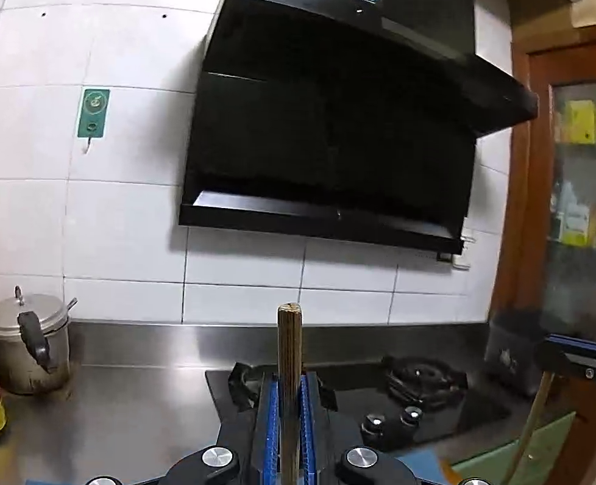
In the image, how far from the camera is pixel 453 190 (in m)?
1.131

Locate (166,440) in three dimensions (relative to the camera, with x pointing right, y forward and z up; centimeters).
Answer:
(-24.8, 60.0, -36.4)

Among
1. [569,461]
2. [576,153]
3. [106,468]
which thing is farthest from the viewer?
[576,153]

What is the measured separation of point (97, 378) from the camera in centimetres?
78.0

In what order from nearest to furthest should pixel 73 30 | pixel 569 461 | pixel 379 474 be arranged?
pixel 379 474
pixel 73 30
pixel 569 461

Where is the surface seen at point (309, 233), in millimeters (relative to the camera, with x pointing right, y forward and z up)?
(31, 997, 25)

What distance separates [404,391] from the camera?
2.987ft

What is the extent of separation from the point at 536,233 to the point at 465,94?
694 mm

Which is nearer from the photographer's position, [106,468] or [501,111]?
[106,468]

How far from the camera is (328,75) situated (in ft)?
2.869

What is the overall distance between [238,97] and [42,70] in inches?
21.26

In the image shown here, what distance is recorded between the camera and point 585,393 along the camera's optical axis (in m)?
0.907

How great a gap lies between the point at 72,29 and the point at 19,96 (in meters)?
0.223

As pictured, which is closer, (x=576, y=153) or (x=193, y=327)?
(x=193, y=327)

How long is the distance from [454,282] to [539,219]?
0.440 metres

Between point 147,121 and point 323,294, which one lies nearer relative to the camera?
point 147,121

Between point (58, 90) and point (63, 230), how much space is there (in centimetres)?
36.7

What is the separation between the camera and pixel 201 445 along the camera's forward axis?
2.001 feet

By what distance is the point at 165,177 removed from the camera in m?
0.900

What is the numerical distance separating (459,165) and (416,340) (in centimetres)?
60.5

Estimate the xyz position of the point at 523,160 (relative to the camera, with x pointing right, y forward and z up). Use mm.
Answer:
(893, 1284, 350)

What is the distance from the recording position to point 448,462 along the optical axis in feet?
2.092

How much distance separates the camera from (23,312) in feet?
2.050
